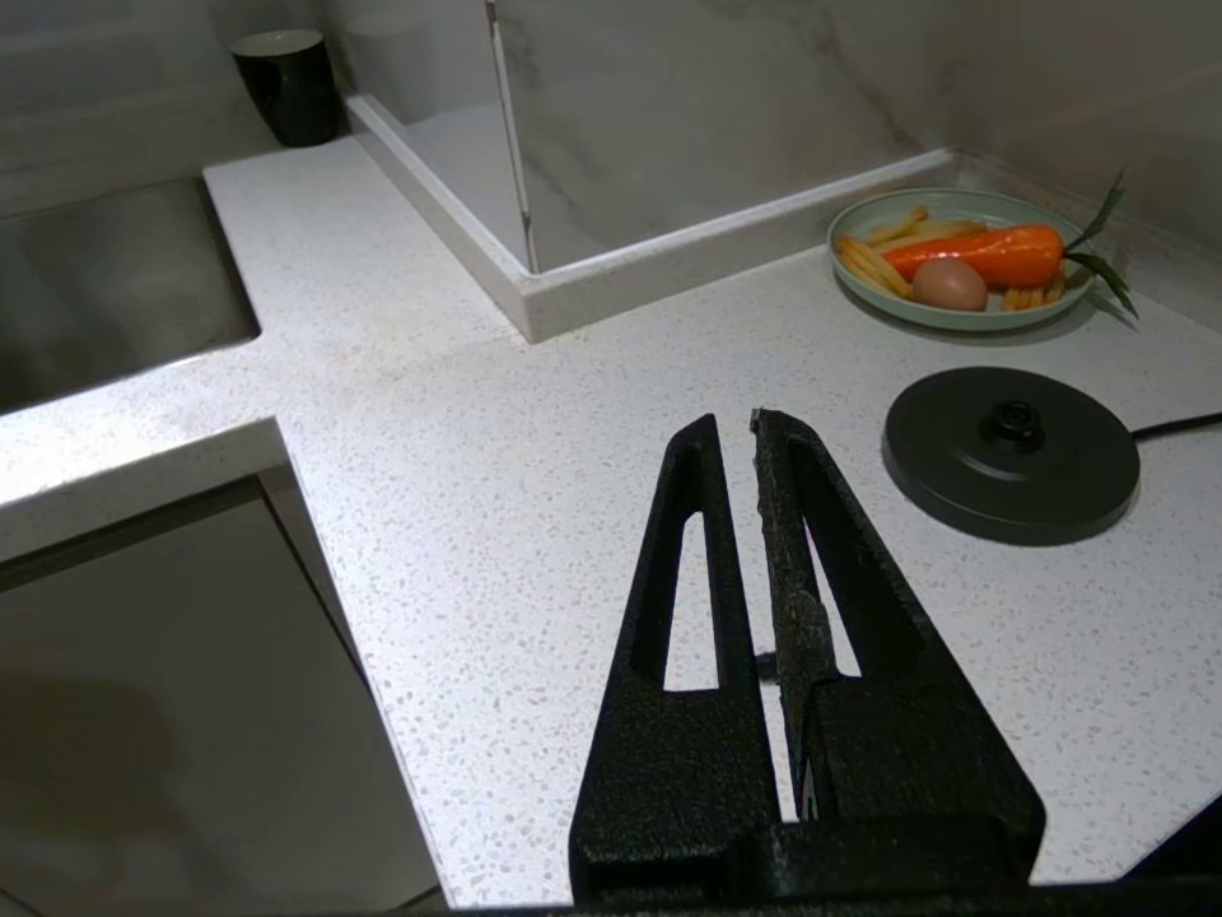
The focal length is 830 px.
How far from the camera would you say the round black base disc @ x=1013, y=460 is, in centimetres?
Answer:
Approx. 44.8 centimetres
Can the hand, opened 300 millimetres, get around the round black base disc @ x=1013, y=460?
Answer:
Yes
